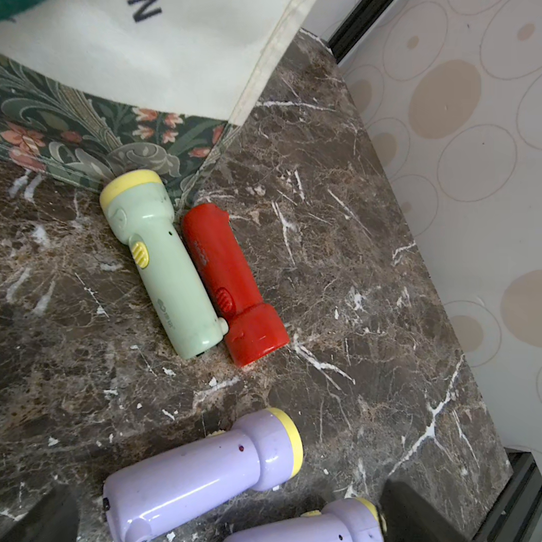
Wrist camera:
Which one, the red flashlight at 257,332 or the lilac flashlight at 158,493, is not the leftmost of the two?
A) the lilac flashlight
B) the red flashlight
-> B)
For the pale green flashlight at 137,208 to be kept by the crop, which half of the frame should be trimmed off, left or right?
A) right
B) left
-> A)
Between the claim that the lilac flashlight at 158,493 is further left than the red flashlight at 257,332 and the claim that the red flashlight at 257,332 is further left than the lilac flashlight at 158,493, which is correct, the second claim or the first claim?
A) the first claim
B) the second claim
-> A)
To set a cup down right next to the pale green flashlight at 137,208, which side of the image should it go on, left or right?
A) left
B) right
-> A)
